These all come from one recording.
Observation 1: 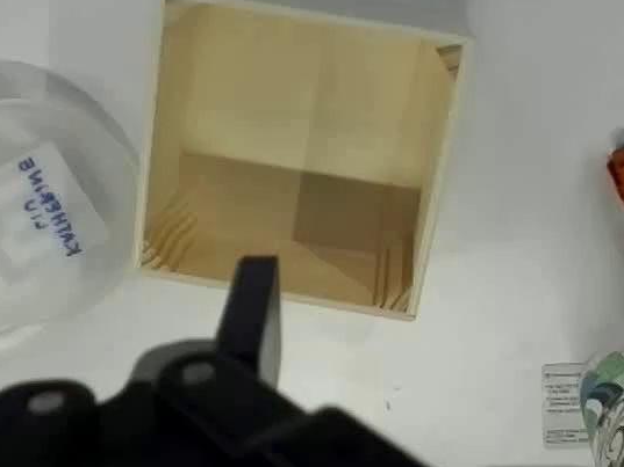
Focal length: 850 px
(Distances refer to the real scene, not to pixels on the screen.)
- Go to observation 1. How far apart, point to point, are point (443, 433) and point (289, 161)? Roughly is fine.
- 19 cm
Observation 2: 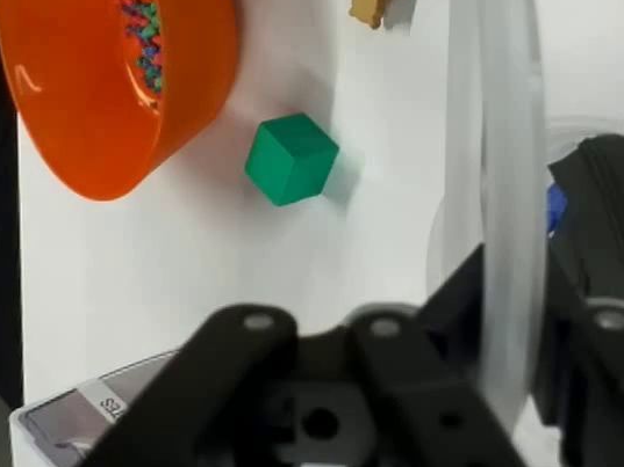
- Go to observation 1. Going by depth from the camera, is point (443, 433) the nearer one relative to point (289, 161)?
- no
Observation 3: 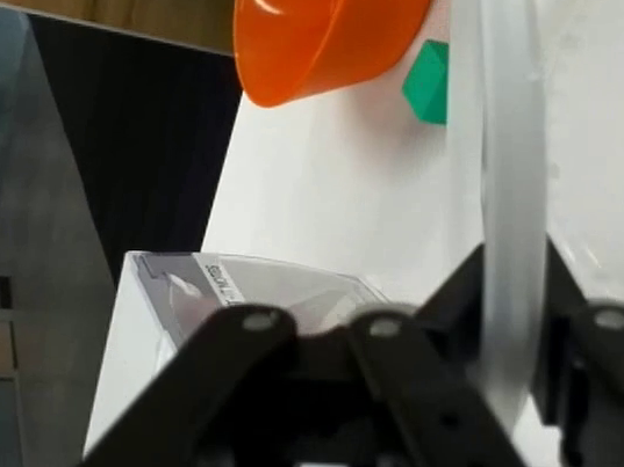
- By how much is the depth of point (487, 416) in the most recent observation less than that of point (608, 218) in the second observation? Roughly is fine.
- 13 cm
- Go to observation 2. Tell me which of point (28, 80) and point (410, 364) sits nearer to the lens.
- point (410, 364)
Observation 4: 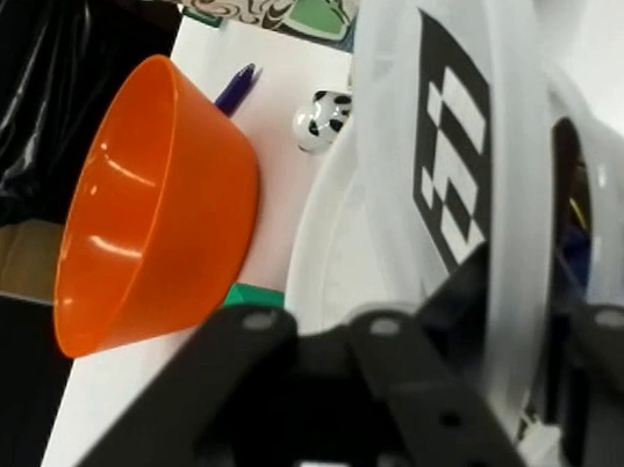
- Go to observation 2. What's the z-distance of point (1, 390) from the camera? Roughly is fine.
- 302 cm
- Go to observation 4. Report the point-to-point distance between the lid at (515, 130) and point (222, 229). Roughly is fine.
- 32 cm
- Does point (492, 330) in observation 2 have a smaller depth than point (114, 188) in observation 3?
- yes
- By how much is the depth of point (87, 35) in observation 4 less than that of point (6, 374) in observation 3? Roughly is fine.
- 357 cm
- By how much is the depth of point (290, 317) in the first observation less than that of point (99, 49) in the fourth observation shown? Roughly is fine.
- 132 cm
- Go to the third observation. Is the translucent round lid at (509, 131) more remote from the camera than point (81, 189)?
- no
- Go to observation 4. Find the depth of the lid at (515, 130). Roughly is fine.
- 14 cm
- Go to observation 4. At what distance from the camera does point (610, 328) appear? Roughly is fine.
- 13 cm
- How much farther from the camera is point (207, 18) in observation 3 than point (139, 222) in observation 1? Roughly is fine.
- 173 cm
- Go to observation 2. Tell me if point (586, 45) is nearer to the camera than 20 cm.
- no
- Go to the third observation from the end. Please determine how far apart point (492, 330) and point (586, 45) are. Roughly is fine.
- 20 cm
